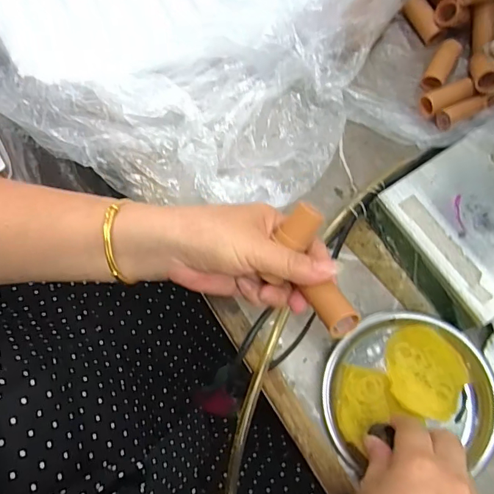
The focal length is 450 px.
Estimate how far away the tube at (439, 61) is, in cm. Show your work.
Edges: (454, 39), (426, 90)
Actual span ≈ 5.5 cm
Span in the image = sqrt((454 - 426)^2 + (90 - 39)^2) = 58 px
Depth = focal length * actual span / span in the image = 450 * 5.5 / 58 = 42.7 cm
